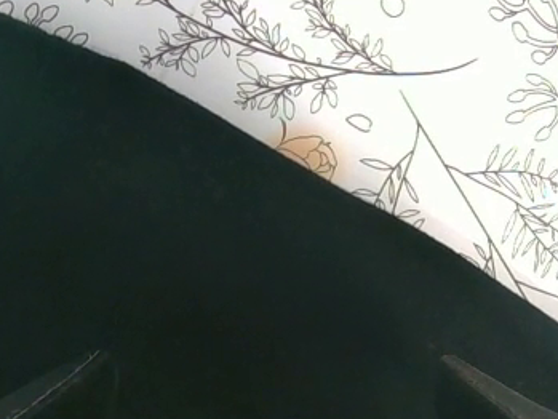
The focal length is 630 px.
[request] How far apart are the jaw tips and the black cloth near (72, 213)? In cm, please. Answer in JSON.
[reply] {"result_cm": 6.6}
